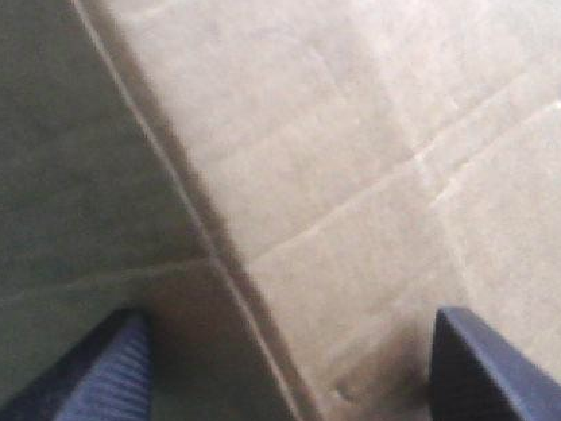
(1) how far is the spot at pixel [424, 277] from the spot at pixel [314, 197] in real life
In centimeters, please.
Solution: Close to 3.2 centimeters.
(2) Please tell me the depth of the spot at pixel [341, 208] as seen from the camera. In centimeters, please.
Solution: It's about 11.8 centimeters away.
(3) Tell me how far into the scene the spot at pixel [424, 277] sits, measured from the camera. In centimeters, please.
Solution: Close to 13.2 centimeters.
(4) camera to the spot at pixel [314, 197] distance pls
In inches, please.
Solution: Roughly 4.5 inches from the viewpoint.
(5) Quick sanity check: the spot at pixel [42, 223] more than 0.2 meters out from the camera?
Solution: No.
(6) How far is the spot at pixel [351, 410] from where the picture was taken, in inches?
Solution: That's 4.6 inches.
